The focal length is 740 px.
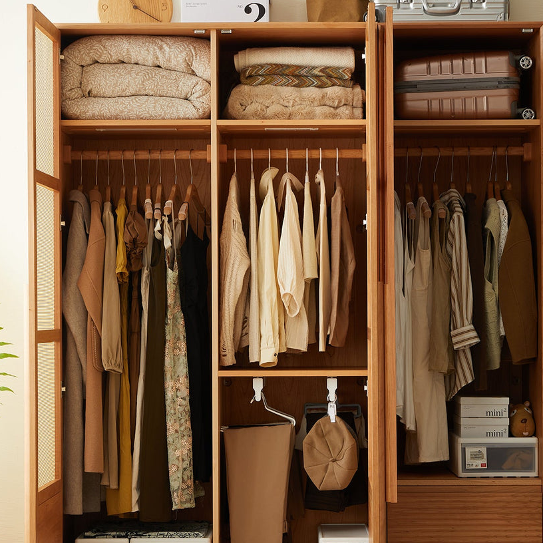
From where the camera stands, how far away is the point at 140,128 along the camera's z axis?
310 centimetres

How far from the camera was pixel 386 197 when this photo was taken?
2.58 metres

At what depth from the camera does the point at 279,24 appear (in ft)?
9.89

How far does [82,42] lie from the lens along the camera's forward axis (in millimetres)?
3086

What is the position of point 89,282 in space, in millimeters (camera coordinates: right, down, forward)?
(-731, 45, 3003)

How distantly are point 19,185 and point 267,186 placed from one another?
47.0 inches

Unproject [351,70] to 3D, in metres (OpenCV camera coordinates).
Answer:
(0.33, -0.83, 3.10)

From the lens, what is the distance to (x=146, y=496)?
299 cm

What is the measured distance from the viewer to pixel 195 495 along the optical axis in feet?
10.5

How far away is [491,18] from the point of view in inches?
120

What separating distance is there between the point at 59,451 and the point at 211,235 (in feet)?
3.40

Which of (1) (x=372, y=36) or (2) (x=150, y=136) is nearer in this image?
(1) (x=372, y=36)

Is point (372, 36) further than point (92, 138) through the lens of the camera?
No

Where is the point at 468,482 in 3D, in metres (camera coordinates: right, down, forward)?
(0.79, 0.85, 2.92)

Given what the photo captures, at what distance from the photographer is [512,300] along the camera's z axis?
2.96m

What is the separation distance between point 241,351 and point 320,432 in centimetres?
53

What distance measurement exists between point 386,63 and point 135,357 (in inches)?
60.7

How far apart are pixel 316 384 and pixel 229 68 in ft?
4.90

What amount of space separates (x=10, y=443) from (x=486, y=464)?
6.93 ft

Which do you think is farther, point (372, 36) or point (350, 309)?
point (350, 309)

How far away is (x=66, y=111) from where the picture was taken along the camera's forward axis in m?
3.06
